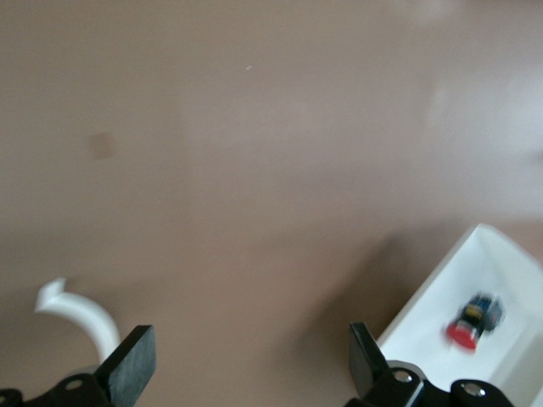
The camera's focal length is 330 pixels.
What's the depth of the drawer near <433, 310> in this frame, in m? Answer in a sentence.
The camera is separated from the drawer near <433, 310> by 0.424 metres.
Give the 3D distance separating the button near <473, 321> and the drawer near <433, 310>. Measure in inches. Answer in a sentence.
The distance separating the button near <473, 321> and the drawer near <433, 310> is roughly 2.2 inches.
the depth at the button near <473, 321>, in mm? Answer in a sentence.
The button near <473, 321> sits 426 millimetres from the camera.
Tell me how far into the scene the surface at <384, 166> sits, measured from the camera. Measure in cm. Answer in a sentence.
The surface at <384, 166> sits 55.6 centimetres from the camera.
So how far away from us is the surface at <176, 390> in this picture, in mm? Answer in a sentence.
The surface at <176, 390> lies at roughly 459 millimetres from the camera.
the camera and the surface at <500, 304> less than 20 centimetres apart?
No.
